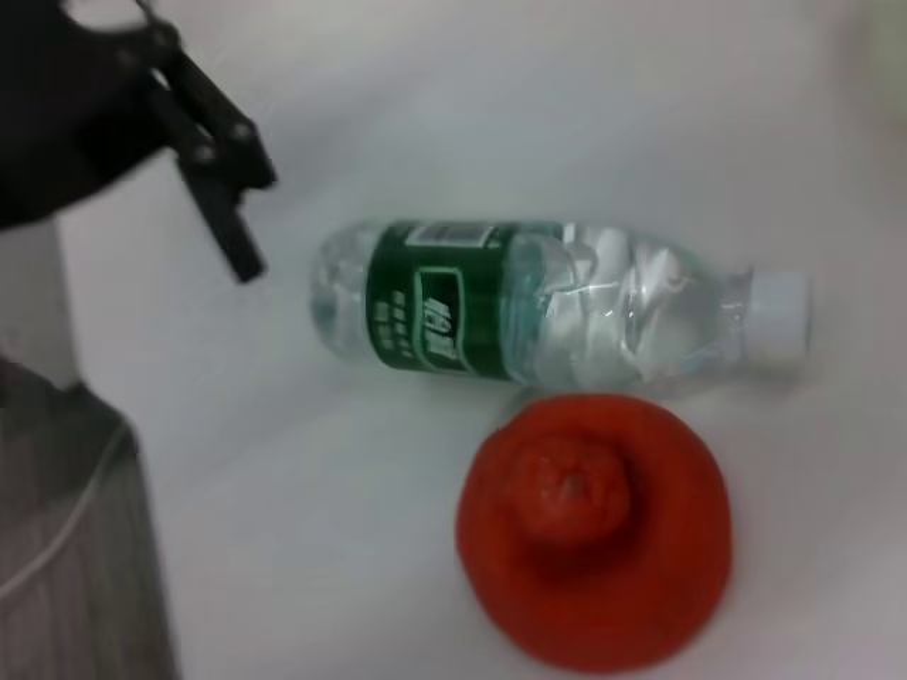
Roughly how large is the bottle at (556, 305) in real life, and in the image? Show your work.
Physical span: about 17.6 cm
Opposite edges: (310, 294), (809, 318)
Span in pixels = sqrt((809 - 310)^2 + (318 - 294)^2) = 500 px
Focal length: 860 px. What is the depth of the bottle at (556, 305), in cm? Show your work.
Distance = focal length * physical span / span in pixels = 860 * 17.6 / 500 = 30.3 cm
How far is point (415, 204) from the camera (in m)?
0.389
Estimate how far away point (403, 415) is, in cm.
33.9
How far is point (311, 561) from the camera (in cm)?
32.5
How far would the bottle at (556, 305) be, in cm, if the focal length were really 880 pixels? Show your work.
Distance = focal length * physical span / span in pixels = 880 * 17.6 / 500 = 31.0 cm
